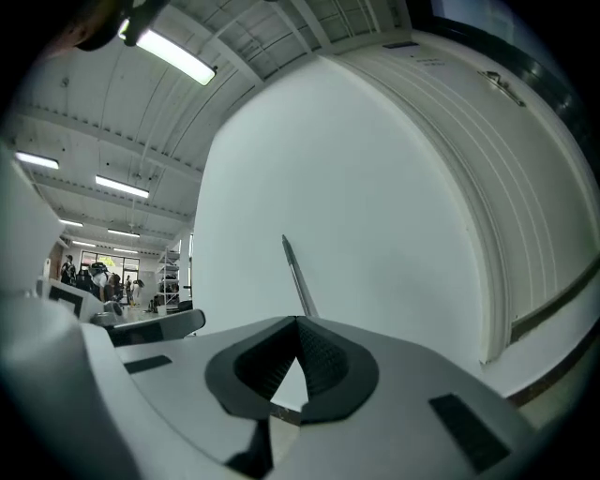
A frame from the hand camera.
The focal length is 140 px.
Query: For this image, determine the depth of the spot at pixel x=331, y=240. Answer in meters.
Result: Somewhere near 0.416 meters.
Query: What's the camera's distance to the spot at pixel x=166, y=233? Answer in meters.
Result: Roughly 4.463 meters.
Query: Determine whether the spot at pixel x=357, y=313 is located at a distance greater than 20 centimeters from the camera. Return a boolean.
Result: true
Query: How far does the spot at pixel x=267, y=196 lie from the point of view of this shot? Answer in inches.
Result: The depth is 23.4 inches.
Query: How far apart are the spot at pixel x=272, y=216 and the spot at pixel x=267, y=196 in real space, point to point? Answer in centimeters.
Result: About 10.7 centimeters.
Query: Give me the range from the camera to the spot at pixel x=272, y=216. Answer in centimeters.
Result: Roughly 55.7 centimeters.
